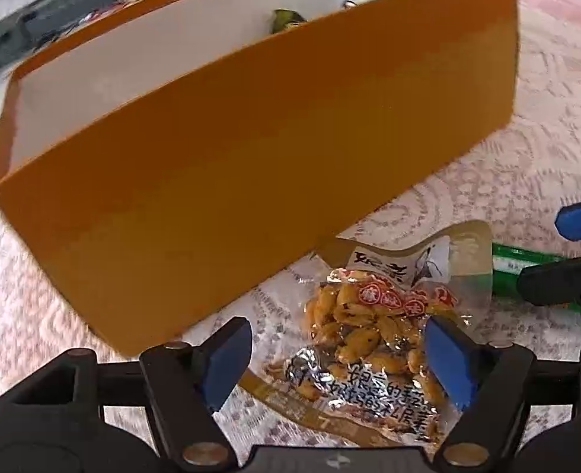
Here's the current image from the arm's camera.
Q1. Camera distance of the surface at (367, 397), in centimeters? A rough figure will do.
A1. Roughly 15cm.

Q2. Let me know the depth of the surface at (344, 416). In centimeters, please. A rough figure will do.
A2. Maybe 15cm.

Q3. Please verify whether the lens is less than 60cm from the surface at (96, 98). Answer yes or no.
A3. Yes

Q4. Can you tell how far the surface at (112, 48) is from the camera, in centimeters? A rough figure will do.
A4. Approximately 30cm.

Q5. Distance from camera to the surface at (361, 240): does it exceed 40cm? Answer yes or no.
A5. No

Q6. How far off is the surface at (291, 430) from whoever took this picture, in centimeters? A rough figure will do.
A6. It's 16cm away.

